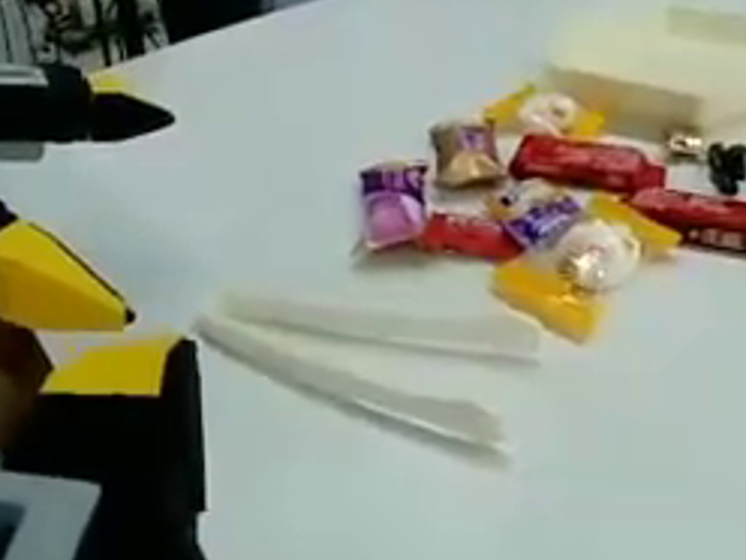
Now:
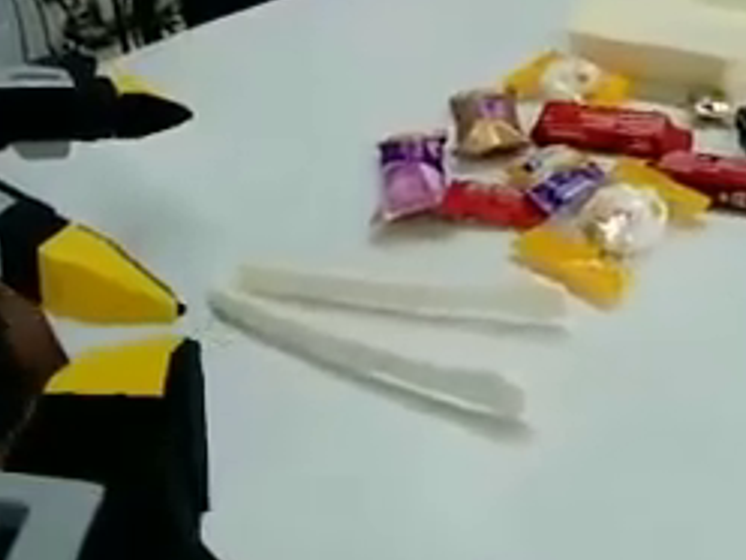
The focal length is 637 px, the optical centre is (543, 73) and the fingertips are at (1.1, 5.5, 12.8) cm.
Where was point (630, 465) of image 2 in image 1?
[602, 491]
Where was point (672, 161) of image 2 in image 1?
[645, 197]
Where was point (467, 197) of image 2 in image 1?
[447, 229]
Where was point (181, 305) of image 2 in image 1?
[131, 313]
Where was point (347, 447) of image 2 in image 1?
[331, 468]
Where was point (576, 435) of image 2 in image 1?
[554, 462]
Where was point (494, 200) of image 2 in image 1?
[473, 232]
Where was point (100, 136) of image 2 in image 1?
[75, 139]
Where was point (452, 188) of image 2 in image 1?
[432, 220]
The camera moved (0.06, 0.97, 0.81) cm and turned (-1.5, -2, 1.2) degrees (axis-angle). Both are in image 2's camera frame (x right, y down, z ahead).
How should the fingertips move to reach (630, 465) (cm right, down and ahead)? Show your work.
In image 1: (602, 491)
Lens distortion: too large to triangulate
Depth: about 15.5 cm
Right of the camera: about 2.5 cm
Down from the camera: about 11.1 cm
From the fingertips = (right, down, depth) - fingertips = (2.5, 11.1, 15.5) - (1.1, 5.5, 12.8) = (1.4, 5.6, 2.7) cm
Between the fingers? no
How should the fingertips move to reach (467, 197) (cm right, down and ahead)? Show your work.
In image 1: (447, 229)
Lens distortion: too large to triangulate
Depth: about 27.6 cm
Right of the camera = (x - centre x) * depth / focal length = (467 - 543) * 27.6 / 637 = -3.3 cm
Down from the camera = (y - centre y) * depth / focal length = (197 - 73) * 27.6 / 637 = 5.4 cm
From the fingertips = (right, down, depth) - fingertips = (-3.3, 5.4, 27.6) - (1.1, 5.5, 12.8) = (-4.4, -0.1, 14.8) cm
Between the fingers? no
